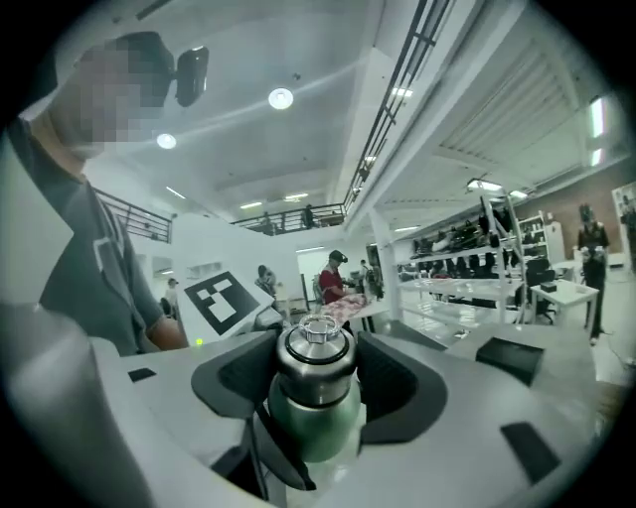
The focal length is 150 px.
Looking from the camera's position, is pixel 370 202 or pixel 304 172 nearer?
pixel 370 202

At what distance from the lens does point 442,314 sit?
1.648 m

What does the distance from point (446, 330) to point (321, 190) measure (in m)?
7.652

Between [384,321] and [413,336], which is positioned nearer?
[413,336]

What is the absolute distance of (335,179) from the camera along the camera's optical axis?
19.782 ft

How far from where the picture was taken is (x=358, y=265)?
6313 mm

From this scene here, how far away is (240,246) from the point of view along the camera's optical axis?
371.9 cm

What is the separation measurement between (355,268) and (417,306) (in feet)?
13.218

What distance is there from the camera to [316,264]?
20.176ft

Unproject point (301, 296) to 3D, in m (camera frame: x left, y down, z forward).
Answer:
(0.412, 0.988, 3.754)

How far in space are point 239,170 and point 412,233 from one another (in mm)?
6007

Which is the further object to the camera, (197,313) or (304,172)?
(304,172)

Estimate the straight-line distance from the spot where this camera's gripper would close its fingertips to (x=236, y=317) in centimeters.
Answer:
6.9

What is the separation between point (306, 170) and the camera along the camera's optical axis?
5733 millimetres

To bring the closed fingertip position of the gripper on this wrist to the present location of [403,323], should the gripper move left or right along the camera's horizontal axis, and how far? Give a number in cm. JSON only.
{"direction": "right", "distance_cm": 164.8}

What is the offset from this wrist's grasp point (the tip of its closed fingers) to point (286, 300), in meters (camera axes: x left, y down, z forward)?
(0.705, 0.927, 3.232)

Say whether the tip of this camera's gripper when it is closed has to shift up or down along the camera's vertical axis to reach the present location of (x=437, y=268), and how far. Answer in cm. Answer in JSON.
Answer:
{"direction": "down", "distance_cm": 13.4}

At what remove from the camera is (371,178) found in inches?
96.96

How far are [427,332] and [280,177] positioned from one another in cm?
695.4

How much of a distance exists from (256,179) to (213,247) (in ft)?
12.104

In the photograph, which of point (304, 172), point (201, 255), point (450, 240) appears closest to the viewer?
point (450, 240)

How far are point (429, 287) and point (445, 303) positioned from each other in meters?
0.644

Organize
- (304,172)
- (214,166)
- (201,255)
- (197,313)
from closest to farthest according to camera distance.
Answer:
(197,313) → (201,255) → (214,166) → (304,172)

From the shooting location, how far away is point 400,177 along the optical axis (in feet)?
6.221

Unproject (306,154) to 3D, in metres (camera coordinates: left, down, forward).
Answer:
(0.405, -3.772, 4.815)

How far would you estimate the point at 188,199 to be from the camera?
17.167 ft

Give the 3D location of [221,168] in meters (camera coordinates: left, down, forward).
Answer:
(3.517, -3.270, 4.429)
